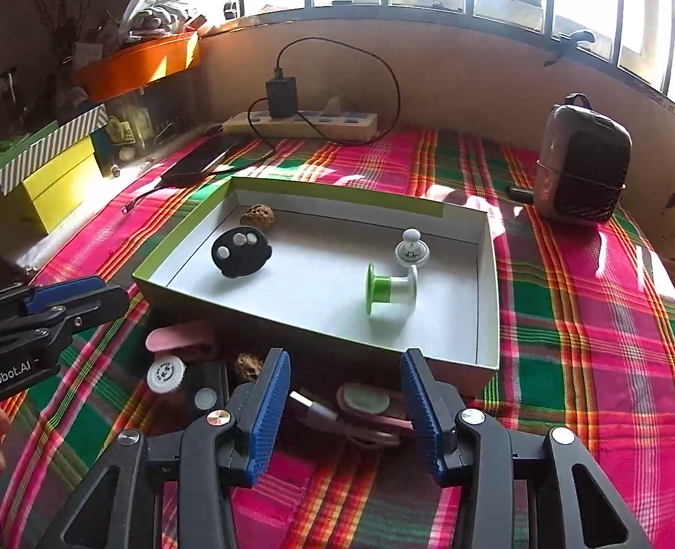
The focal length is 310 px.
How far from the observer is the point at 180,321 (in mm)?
207

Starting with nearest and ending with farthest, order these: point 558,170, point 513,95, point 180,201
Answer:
1. point 558,170
2. point 180,201
3. point 513,95

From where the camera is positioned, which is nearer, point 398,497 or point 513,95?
point 398,497

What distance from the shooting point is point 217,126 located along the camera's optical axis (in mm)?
523

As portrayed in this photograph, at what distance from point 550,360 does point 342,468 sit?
0.499 ft

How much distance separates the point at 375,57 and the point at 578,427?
0.56 metres

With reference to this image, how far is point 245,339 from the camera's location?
0.620 ft

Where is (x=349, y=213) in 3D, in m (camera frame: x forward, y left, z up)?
(0.276, -0.011, 0.055)

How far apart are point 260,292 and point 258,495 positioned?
14.0 centimetres

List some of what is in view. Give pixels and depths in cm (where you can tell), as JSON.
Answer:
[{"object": "green-and-white spool", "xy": [390, 291], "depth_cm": 19.3}, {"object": "white cap", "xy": [166, 375], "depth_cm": 15.6}, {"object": "shallow white box", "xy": [489, 294], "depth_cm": 18.6}, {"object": "white knob", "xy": [412, 249], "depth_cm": 22.6}, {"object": "pink cable", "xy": [314, 411]}]

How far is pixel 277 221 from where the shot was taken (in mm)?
285

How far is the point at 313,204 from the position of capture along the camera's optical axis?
281 millimetres

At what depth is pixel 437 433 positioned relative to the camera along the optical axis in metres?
0.07

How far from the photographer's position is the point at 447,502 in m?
0.12

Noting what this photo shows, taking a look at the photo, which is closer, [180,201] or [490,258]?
[490,258]

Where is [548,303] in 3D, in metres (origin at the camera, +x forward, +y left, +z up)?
(0.209, -0.169, -0.023)

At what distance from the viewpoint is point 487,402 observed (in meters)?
0.16

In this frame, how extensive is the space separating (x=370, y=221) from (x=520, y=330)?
0.16m
